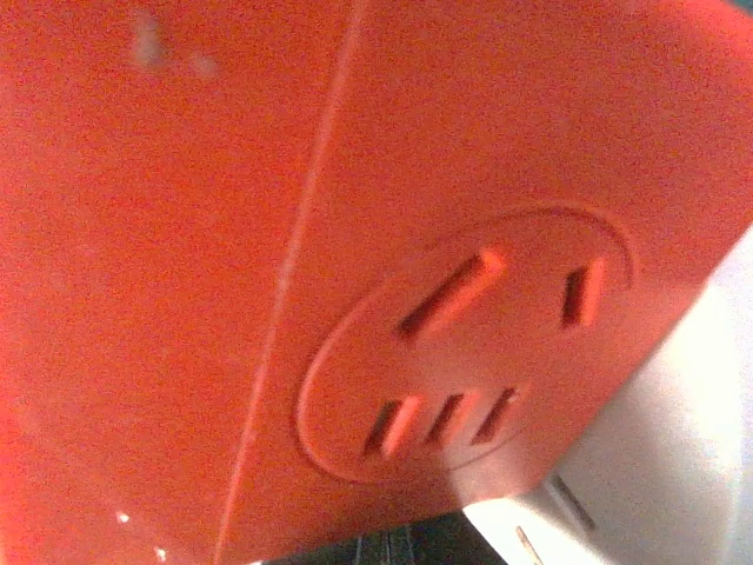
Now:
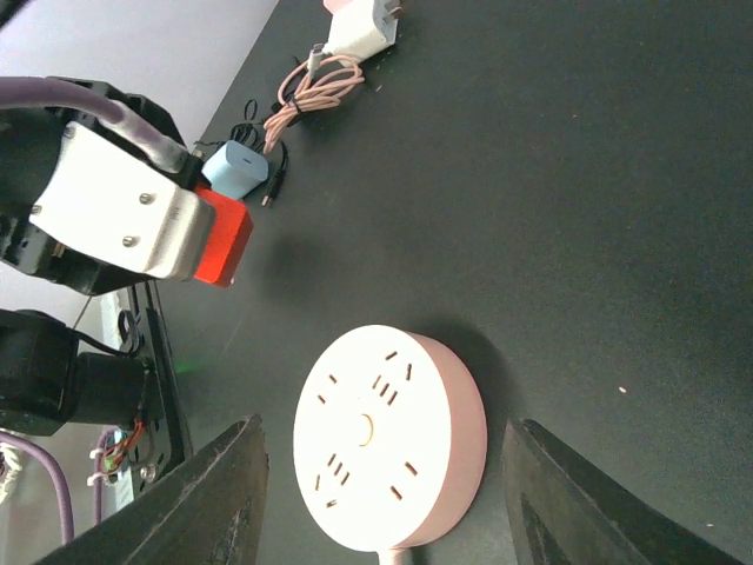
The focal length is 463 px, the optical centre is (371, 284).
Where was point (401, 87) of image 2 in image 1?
out of view
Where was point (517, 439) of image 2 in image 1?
on the gripper
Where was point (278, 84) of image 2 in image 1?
out of view
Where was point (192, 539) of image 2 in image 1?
on the gripper
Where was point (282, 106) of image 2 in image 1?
out of view
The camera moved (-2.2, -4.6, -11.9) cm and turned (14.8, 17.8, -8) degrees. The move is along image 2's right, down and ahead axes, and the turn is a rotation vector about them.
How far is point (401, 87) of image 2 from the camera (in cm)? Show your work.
Match in image 1: out of view, so can't triangulate
Estimated depth ≈ 31.3 cm
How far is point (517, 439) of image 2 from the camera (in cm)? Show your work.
Match in image 1: it moves with the camera, so can't triangulate
Estimated depth ≈ 8.6 cm
